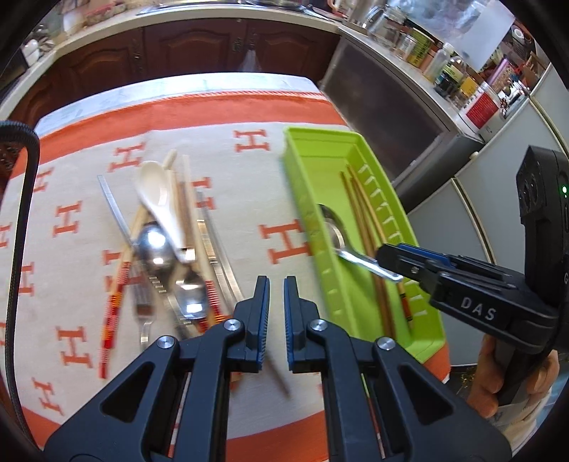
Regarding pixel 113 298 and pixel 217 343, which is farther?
pixel 113 298

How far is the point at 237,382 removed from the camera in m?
0.16

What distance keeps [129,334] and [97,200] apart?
16.0 cm

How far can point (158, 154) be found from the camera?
0.24 m

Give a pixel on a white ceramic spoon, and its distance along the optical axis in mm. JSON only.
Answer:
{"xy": [159, 203], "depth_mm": 207}

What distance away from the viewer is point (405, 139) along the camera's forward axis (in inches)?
21.38

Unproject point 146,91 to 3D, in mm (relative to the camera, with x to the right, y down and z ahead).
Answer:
(-251, -247, 303)

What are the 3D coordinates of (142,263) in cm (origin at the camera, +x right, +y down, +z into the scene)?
(-13.0, 3.9, 17.8)

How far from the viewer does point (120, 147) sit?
9.22 inches

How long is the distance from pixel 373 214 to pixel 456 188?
0.39m

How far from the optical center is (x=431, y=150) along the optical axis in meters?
0.46

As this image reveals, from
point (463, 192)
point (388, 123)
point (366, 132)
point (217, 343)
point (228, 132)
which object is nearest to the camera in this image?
point (217, 343)

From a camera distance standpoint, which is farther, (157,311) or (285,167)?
(285,167)

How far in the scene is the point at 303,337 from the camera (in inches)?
2.97

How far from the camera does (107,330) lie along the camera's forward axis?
0.459 ft

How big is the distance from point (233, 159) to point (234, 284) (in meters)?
0.16

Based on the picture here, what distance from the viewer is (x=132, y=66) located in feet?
1.61

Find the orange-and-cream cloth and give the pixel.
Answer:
(71, 219)

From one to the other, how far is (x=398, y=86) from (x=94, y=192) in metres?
0.76
